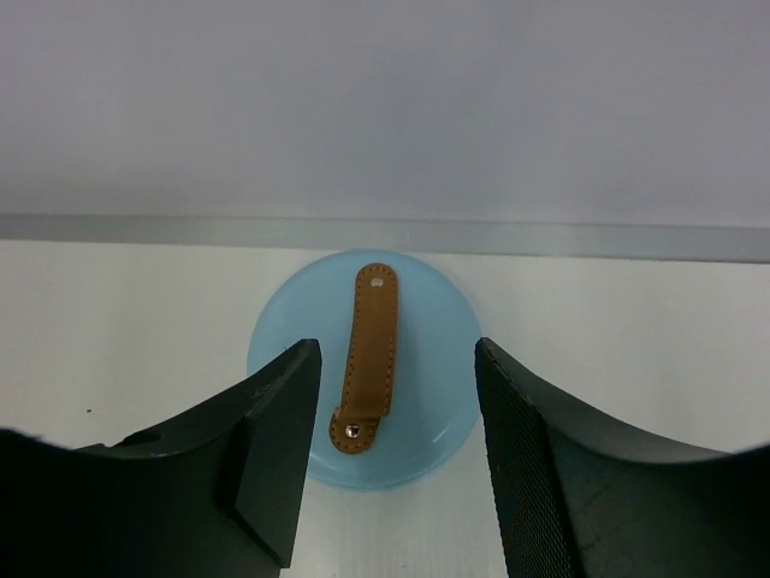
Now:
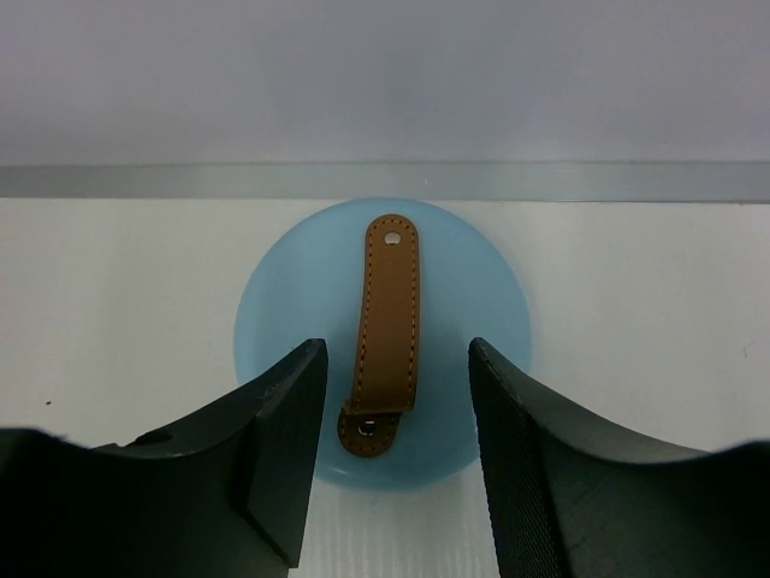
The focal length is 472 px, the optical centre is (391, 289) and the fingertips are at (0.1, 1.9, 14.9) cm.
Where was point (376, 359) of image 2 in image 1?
[361, 374]
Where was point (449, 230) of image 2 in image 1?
[424, 277]
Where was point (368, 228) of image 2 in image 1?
[358, 273]
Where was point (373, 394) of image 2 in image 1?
[358, 401]
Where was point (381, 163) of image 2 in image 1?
[372, 221]
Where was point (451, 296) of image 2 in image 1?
[423, 329]
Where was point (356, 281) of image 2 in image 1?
[347, 315]
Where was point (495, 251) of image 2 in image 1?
[461, 294]
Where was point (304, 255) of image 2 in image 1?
[305, 295]
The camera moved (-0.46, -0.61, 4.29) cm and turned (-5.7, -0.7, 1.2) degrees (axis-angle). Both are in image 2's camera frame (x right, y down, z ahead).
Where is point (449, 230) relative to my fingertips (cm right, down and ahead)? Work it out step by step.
Match in image 1: (424, 277)
Lens distortion: small
Without the rotation = (424, 277) rotated by (5.7, 0.7, -1.2) degrees = (429, 229)
Parallax in x = 429 - 449 = -20 px
Pixels from centre = 429 - 391 = 38 px
Depth = (focal length · move right - pixels from centre · move ahead) / parallax = (472 · (-0.46) - 38 · 4.29) / (-20) = (-217.12 - 163.02) / (-20) = -380.14 / (-20) = 19.0 cm
Right of the camera = (x - centre x) · depth / focal length = (449 - 391) · 19.0 / 472 = 2.3 cm
Down from the camera = (y - centre y) · depth / focal length = (230 - 289) · 19.0 / 472 = -2.4 cm
Offset = (right, down, depth) - fingertips = (2.3, -2.4, 19.0) - (0.1, 1.9, 14.9) = (2.2, -4.3, 4.1) cm
Is that point where the fingertips would close? no
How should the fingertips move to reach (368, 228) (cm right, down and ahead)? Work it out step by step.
Match in image 1: (358, 273)
Lens distortion: small
Without the rotation = (358, 273) rotated by (5.7, 0.7, -1.2) degrees = (363, 226)
Parallax in x = 363 - 368 = -5 px, too small to triangulate
Depth by eye ≈ 17.6 cm
Right of the camera = (x - centre x) · depth / focal length = (368 - 391) · 17.6 / 472 = -0.9 cm
Down from the camera = (y - centre y) · depth / focal length = (228 - 289) · 17.6 / 472 = -2.3 cm
Offset = (right, down, depth) - fingertips = (-0.9, -2.3, 17.6) - (0.1, 1.9, 14.9) = (-1.0, -4.2, 2.7) cm
Is that point where the fingertips would close? no
